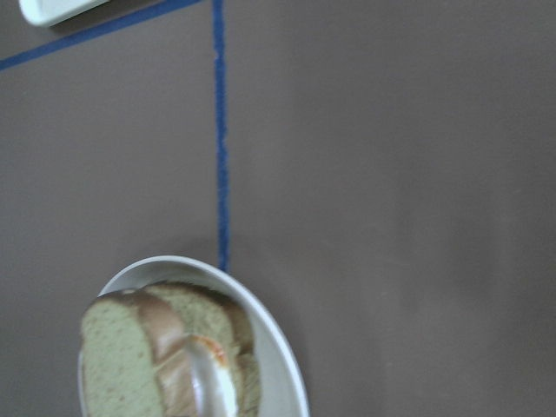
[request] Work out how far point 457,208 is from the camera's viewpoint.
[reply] 21.6 cm
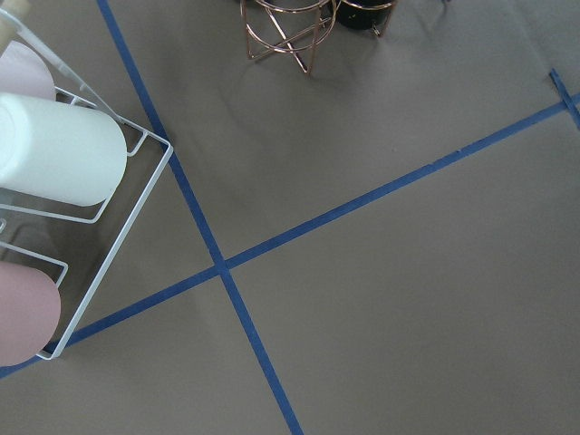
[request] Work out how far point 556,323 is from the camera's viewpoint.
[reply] 41.1 cm
